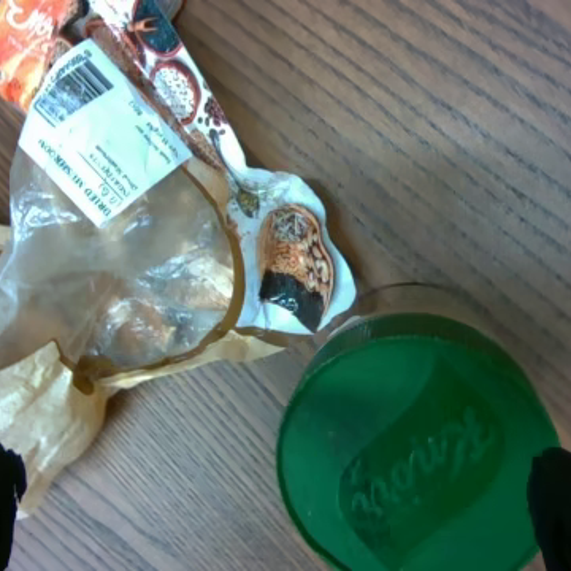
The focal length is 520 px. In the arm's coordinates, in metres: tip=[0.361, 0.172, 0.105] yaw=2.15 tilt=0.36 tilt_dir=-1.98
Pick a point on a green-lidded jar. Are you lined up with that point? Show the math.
Green-lidded jar: at (417, 427)
Where the gripper would land: (308, 415)
Offset right in the image ~ 0.025 m
Offset up in the image ~ 0.000 m
Image right, in the arm's axes = (cos(yaw), sin(yaw)) = (cos(2.15), sin(2.15)) = (-0.547, 0.837)
Image up, in the arm's axes = (-sin(yaw), cos(yaw)) = (-0.837, -0.547)
Move = offset right * image right + offset up * image up = 0.025 * (-0.547, 0.837) + 0.000 * (-0.837, -0.547) = (-0.014, 0.021) m
New position = tip + move = (0.361, 0.172) + (-0.014, 0.021) = (0.347, 0.193) m
Distance to move = sqrt((-0.014)**2 + 0.021**2) = 0.025 m
Lined up (within 0.02 m)? 0.025 >= 0.02, so no
